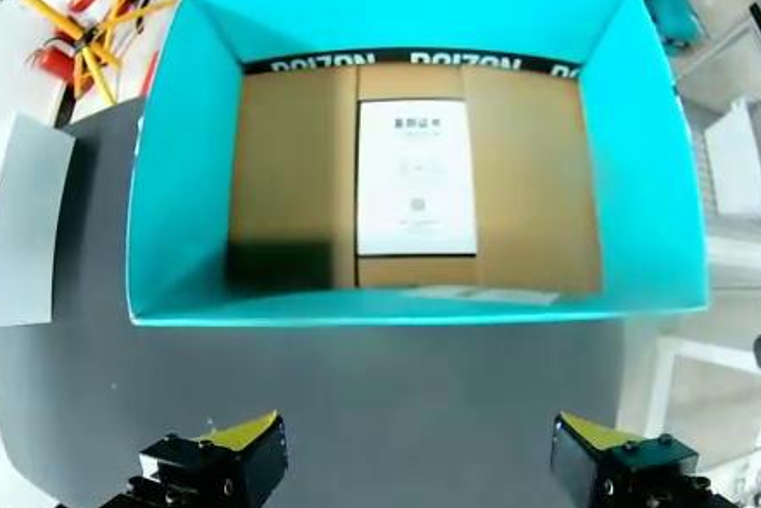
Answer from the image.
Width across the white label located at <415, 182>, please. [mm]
~112 mm
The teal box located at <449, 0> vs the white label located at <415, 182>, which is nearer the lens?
the teal box
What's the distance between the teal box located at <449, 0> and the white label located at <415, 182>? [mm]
~181 mm
